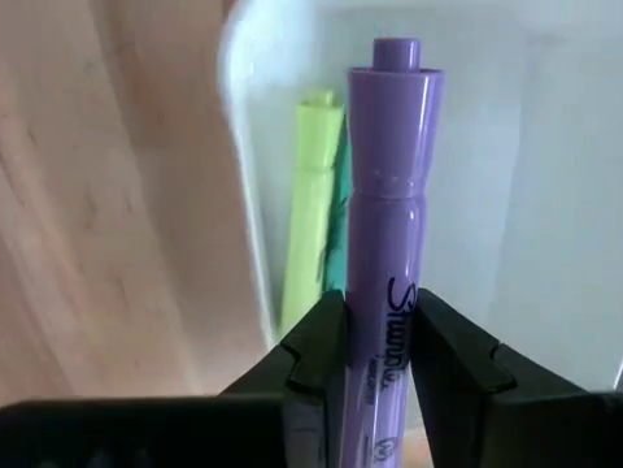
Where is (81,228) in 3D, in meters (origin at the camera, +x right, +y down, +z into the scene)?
(-0.095, -0.002, 0.179)

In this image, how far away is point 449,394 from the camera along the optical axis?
71 millimetres

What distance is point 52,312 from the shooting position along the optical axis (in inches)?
7.64

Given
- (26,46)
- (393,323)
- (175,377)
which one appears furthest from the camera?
(175,377)

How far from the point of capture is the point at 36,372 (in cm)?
20.6

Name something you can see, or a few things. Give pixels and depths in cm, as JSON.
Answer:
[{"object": "yellow-green marker", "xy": [313, 195], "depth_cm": 15.5}, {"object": "purple marker", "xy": [391, 195], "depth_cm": 8.0}]

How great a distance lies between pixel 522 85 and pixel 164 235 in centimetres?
16.9

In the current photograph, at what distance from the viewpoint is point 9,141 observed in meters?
0.160

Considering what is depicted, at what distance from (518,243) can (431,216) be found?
0.044 m

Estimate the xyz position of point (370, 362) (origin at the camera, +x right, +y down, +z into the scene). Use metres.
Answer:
(0.013, 0.028, 0.090)

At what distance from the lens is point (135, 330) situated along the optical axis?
0.206 m

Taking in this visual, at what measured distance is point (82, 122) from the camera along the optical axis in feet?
0.531

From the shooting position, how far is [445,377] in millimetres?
73

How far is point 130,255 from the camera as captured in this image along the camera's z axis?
0.619 ft

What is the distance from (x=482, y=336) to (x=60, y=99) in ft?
0.530

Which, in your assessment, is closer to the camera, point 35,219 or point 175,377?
point 35,219

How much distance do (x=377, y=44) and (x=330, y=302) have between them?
2.13 inches

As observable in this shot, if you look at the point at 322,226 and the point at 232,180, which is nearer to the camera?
the point at 322,226
